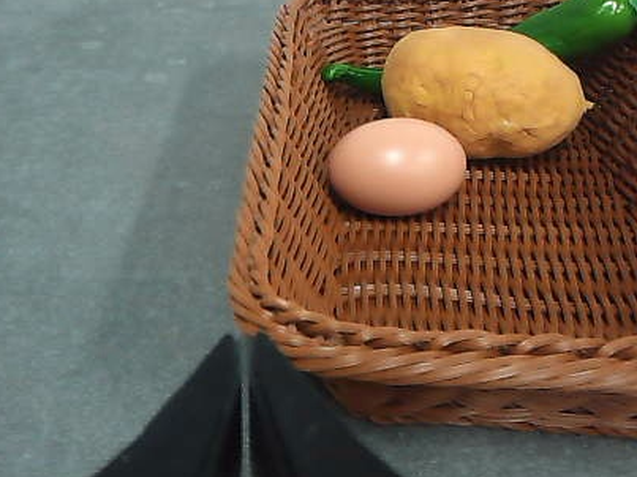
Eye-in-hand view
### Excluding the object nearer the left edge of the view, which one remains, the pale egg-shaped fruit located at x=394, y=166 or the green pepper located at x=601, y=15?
The green pepper

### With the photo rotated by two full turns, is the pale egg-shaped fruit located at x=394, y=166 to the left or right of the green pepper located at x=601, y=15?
Left

